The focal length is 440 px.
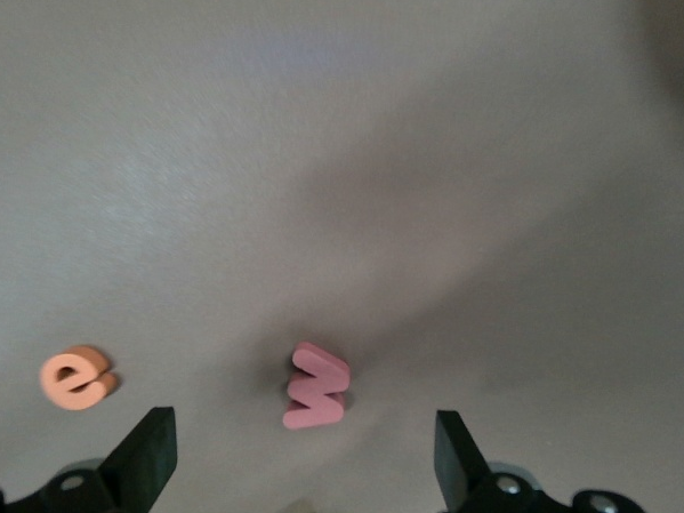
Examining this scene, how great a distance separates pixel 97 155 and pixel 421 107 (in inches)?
4.94

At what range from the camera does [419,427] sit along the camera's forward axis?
0.19 m

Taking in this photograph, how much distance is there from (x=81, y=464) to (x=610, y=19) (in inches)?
10.93

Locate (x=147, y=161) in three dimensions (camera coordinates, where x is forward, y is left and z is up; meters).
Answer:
(0.170, 0.075, 0.037)

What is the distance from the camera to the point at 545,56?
0.517 ft

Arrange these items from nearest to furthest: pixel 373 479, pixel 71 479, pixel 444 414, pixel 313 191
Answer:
pixel 71 479 → pixel 444 414 → pixel 313 191 → pixel 373 479

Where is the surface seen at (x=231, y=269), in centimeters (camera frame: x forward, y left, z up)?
(17.7, 4.4, -0.5)

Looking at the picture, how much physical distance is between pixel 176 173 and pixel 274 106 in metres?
0.05

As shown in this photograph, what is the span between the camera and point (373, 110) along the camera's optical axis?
0.16 m

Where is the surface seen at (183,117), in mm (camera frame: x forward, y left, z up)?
(166, 60, 53)

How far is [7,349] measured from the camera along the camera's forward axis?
0.19 metres

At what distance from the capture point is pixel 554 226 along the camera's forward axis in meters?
0.17

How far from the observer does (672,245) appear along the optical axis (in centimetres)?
16.9

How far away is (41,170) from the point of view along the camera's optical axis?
0.565ft

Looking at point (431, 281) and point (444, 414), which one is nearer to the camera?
point (444, 414)

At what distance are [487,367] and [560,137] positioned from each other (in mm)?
94

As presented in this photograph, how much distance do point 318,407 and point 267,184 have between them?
9.3cm

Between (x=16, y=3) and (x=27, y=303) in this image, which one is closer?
(x=16, y=3)

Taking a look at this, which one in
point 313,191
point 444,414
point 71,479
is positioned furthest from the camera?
point 313,191

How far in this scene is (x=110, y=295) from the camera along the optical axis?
0.18 m

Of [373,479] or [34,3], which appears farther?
[373,479]

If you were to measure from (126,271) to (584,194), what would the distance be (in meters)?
0.18

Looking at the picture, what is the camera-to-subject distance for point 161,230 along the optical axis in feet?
0.57
